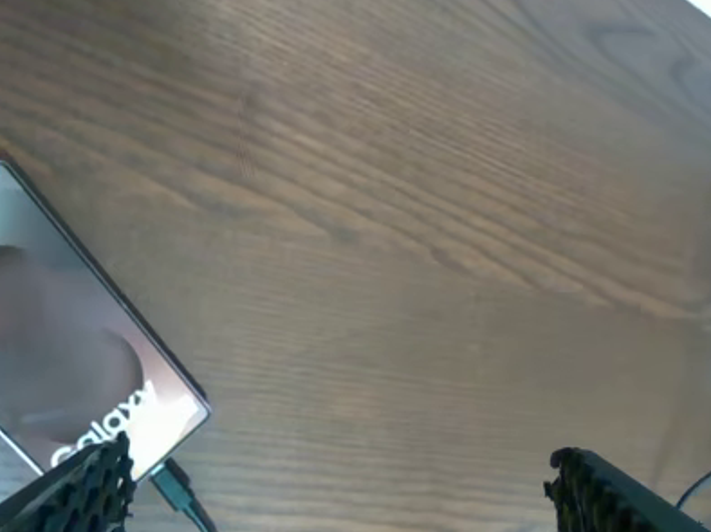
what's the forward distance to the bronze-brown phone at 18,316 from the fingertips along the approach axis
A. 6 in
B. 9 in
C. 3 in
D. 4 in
A. 6 in

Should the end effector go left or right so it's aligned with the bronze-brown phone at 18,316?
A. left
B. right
A. left

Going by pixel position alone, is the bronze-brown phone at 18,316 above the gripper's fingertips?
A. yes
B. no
A. yes

